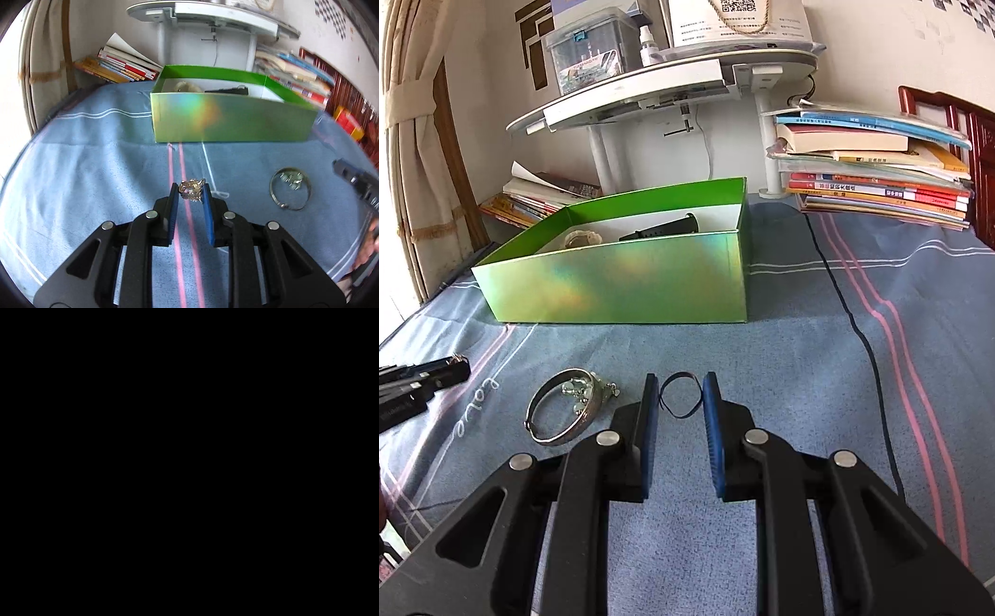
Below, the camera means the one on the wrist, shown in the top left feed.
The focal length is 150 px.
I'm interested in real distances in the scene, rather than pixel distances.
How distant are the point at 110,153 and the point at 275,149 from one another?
0.801ft

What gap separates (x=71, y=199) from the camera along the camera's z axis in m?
0.122

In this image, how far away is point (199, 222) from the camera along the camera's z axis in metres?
0.122

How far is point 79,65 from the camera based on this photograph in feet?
1.040

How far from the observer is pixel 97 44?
0.391 m

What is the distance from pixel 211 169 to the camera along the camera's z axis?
0.561 feet

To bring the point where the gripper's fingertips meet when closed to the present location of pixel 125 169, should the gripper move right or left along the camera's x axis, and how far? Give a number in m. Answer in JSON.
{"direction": "left", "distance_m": 0.075}

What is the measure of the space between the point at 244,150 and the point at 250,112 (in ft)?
0.182

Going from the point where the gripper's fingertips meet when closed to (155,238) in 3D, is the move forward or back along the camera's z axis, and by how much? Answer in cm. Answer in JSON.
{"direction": "back", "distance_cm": 6.7}

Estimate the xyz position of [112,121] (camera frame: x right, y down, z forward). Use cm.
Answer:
(-14.0, -5.3, 23.4)

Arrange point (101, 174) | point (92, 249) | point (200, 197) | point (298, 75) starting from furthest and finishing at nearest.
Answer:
point (298, 75), point (101, 174), point (200, 197), point (92, 249)

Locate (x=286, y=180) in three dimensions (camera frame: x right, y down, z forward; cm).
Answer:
(12.4, 3.8, 15.3)

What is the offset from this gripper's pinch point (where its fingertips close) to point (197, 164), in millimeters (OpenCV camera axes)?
(10, -18, 46)

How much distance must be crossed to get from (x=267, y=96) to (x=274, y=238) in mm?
376

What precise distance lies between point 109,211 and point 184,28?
61.5 cm

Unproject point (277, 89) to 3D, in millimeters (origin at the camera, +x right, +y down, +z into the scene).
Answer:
(218, -150, 288)

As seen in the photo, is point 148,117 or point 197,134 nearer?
point 197,134

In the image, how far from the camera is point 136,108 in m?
0.280

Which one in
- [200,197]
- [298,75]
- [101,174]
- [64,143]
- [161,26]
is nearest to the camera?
[200,197]

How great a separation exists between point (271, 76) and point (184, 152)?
0.416m

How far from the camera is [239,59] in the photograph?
1.675 feet

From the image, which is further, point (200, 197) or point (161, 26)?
point (161, 26)

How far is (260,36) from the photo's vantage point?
388 mm

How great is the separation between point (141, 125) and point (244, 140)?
16.7 centimetres

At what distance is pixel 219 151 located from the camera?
195 millimetres

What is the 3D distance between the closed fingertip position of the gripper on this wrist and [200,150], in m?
0.075

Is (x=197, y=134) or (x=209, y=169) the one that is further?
(x=197, y=134)
